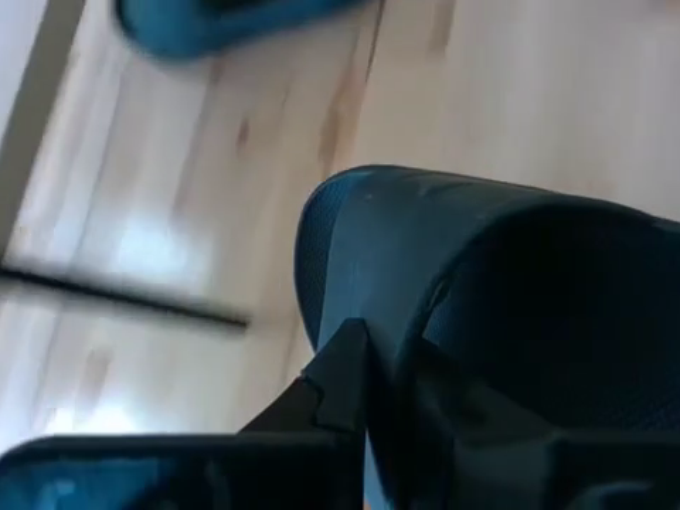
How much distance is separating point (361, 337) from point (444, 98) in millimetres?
195

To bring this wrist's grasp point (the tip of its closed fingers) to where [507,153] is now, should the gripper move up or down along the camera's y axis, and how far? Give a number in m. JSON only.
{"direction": "up", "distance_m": 0.070}

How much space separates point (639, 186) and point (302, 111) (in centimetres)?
19.0

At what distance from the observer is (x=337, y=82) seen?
28.5 cm

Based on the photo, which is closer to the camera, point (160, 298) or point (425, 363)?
point (425, 363)

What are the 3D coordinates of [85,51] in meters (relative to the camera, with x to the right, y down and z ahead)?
(-0.239, -0.191, 0.423)

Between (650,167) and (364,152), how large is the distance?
139 millimetres

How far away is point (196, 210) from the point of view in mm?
313

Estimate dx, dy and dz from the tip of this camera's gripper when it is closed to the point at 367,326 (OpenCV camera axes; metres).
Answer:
(-0.002, -0.005, -0.010)

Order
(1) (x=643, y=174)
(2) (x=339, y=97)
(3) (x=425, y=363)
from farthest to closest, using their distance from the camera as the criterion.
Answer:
(2) (x=339, y=97) > (1) (x=643, y=174) > (3) (x=425, y=363)

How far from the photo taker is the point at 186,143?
33.3 centimetres

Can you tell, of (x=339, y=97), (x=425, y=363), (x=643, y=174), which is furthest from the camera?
(x=339, y=97)

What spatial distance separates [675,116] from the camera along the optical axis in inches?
7.90

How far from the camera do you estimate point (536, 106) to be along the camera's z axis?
0.228 meters

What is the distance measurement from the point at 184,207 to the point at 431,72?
0.604 feet

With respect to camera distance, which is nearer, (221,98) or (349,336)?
(349,336)

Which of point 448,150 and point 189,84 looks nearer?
point 448,150

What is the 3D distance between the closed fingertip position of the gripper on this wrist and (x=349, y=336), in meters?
0.017

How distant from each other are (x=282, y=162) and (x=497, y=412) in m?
0.247

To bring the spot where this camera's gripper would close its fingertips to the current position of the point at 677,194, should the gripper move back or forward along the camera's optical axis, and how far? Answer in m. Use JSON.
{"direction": "forward", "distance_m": 0.084}

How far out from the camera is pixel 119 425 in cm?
29.9

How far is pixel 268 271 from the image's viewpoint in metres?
0.275

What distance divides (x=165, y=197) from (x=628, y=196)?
0.284 m

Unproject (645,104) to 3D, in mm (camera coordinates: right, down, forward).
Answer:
(137, -68, 207)

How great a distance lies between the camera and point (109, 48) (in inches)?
15.98

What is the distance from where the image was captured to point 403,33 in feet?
0.895

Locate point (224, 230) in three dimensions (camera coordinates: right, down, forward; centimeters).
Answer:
(-7.5, -1.6, 29.7)
